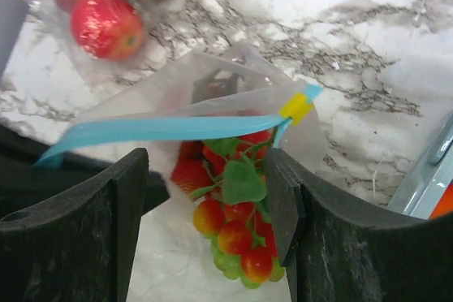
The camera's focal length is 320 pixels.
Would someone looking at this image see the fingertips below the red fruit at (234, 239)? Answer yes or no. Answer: No.
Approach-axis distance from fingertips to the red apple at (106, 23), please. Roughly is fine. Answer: About 9 inches.
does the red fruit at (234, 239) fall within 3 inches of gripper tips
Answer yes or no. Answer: no
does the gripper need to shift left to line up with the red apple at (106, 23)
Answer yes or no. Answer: yes
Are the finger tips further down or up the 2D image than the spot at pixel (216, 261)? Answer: Up.
